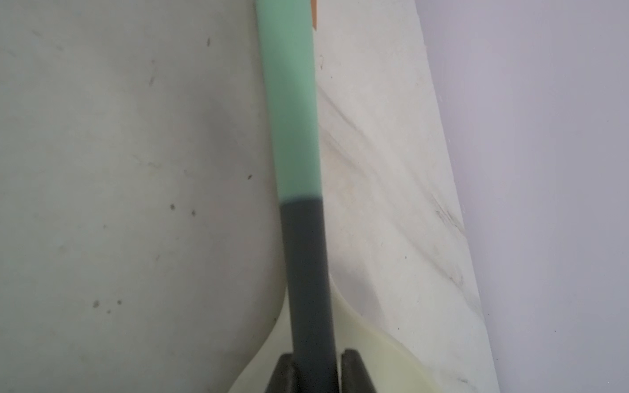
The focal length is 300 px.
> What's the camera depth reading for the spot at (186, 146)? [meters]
Estimated at 0.104 m.
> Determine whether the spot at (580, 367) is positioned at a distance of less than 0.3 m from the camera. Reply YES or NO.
NO
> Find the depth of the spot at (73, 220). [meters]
Around 0.080 m.
